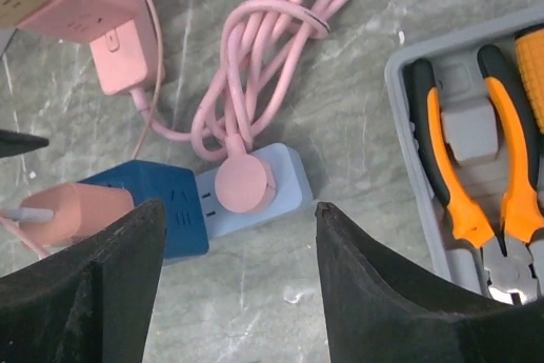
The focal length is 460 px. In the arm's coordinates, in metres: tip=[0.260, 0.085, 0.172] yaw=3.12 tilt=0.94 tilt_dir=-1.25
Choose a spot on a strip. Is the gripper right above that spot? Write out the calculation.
Strip: pixel (281, 184)
Where the gripper would land: (353, 177)
Offset right in the picture ≈ -0.037 m
Offset up in the picture ≈ -0.004 m
Picture right, in the arm's axes = (cos(yaw), sin(yaw)) = (cos(3.12), sin(3.12)) = (-1.000, 0.022)
Picture up, in the arm's axes = (-sin(yaw), cos(yaw)) = (-0.022, -1.000)
Move = offset right · picture right + offset up · picture up = -0.037 · (-1.000, 0.022) + (-0.004) · (-0.022, -1.000) = (0.037, 0.003) m
New position = tip + move = (0.260, 0.085) + (0.037, 0.003) = (0.297, 0.088) m
Distance to move = √(0.037² + 0.003²) = 0.037 m
Lined up (within 0.02 m)? 0.037 ≥ 0.02, so no
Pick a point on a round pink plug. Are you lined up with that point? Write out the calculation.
Round pink plug: pixel (242, 182)
Where the gripper would land: (353, 177)
Offset right in the picture ≈ -0.057 m
Offset up in the picture ≈ -0.002 m
Picture right, in the arm's axes = (cos(yaw), sin(yaw)) = (cos(3.12), sin(3.12)) = (-1.000, 0.022)
Picture up, in the arm's axes = (-sin(yaw), cos(yaw)) = (-0.022, -1.000)
Move = offset right · picture right + offset up · picture up = -0.057 · (-1.000, 0.022) + (-0.002) · (-0.022, -1.000) = (0.057, 0.001) m
New position = tip + move = (0.260, 0.085) + (0.057, 0.001) = (0.317, 0.086) m
Distance to move = √(0.057² + 0.001²) = 0.057 m
Lined up (within 0.02 m)? 0.057 ≥ 0.02, so no
